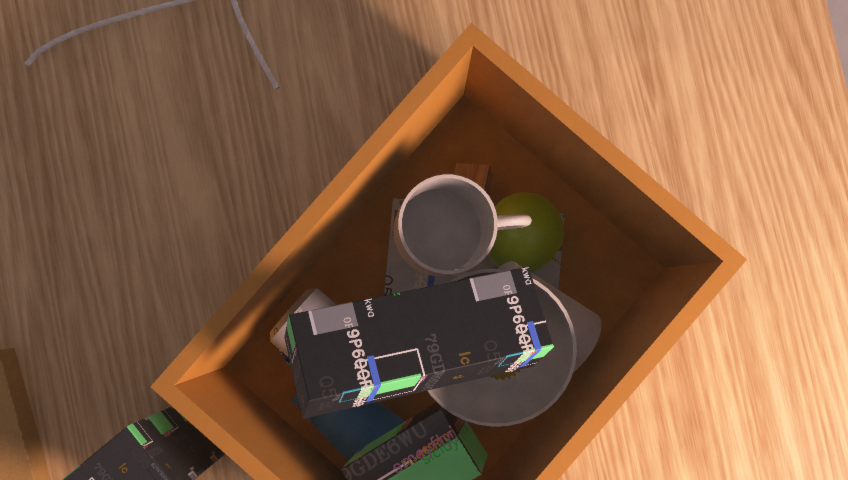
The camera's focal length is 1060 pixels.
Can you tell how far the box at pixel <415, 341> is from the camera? 83.5 centimetres.
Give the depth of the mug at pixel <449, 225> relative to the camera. 100.3 centimetres.
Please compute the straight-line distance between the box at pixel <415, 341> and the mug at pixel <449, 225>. 19.5 centimetres.
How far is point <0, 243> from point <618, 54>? 66.9 centimetres.
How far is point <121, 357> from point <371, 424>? 27.5 centimetres.
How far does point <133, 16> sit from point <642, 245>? 57.5 centimetres.
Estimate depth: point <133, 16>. 109.8 centimetres.
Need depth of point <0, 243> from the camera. 109.0 centimetres.
